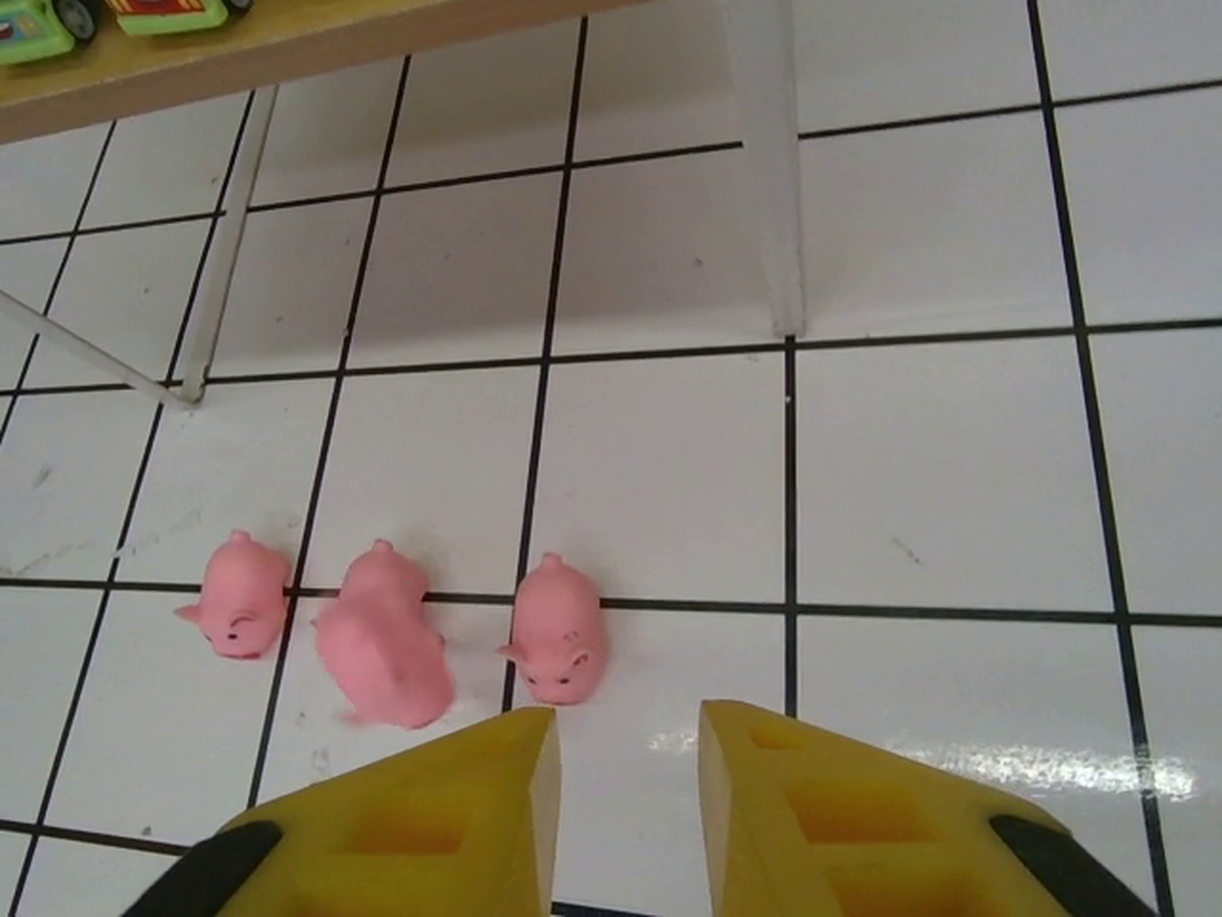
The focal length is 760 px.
Question: Quick check: width of one of the tiles? Measure in millimeters.
Answer: about 94 mm

